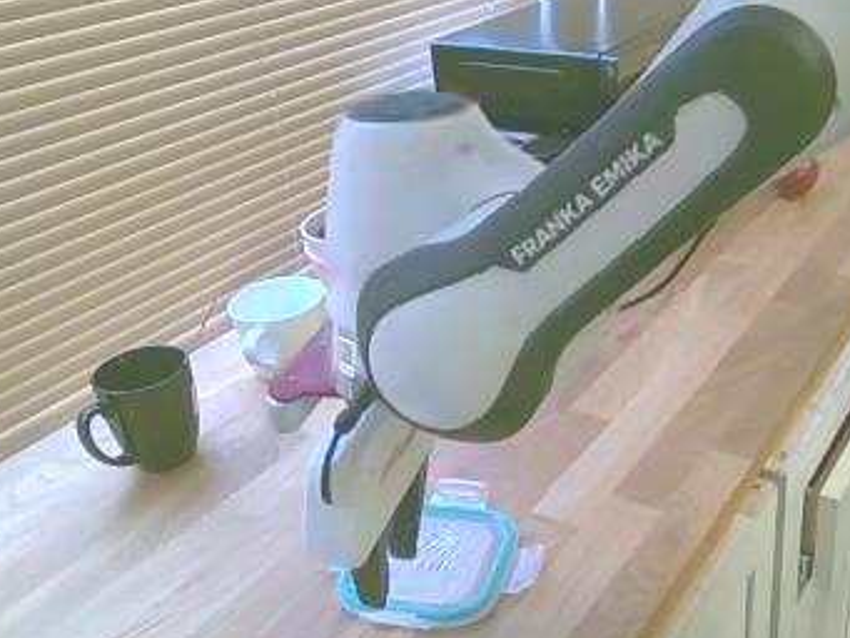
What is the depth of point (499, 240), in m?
0.421
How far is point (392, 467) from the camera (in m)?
0.594
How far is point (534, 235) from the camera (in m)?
0.414
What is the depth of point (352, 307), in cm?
56.2
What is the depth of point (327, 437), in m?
0.555
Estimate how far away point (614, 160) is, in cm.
39.5
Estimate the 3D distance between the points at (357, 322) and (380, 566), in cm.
19.5
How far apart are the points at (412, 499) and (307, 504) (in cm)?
14.3
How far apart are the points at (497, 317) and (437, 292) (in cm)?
2.9
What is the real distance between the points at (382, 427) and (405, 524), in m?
0.161
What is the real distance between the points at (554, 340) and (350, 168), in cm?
17.0
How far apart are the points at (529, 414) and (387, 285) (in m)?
0.089
